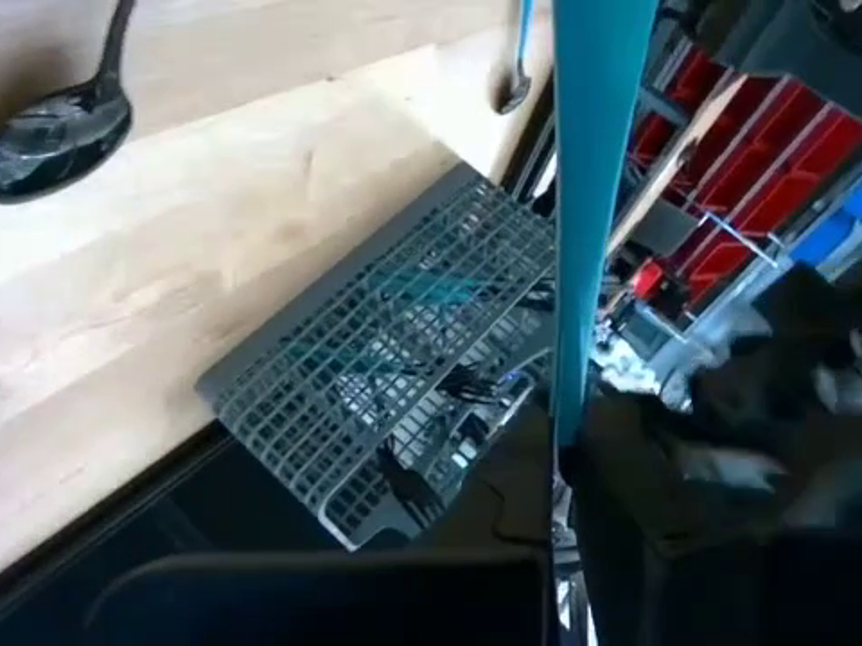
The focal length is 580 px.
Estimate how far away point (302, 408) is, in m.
0.416
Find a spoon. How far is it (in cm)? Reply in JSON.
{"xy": [65, 133], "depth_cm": 19.9}
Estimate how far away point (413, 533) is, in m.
0.462
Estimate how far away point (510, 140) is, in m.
0.606
